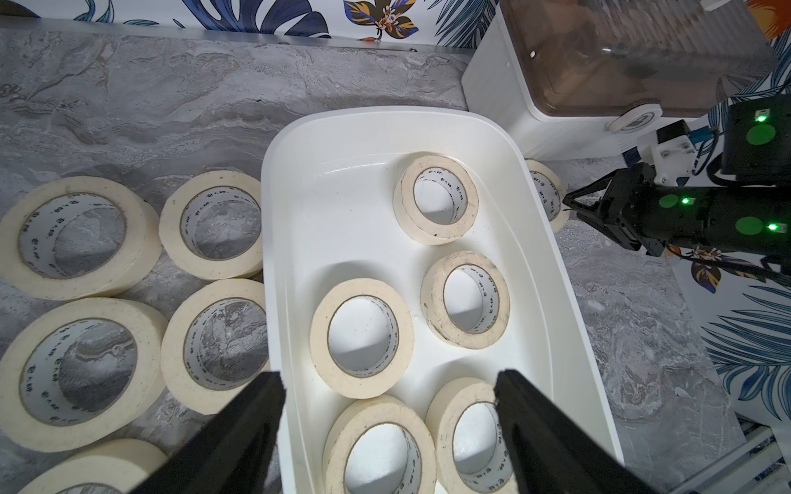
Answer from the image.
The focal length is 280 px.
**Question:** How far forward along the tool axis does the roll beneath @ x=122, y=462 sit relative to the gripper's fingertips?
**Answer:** Roughly 65 mm.

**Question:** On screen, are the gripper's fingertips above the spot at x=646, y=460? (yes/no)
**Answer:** Yes.

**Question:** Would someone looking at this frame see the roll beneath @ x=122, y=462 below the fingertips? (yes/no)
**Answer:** Yes.

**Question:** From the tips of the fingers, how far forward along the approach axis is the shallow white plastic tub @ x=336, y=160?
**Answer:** Roughly 314 mm.

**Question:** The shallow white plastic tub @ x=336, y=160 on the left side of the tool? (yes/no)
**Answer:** Yes.

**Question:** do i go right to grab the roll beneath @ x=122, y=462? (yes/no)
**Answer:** No.

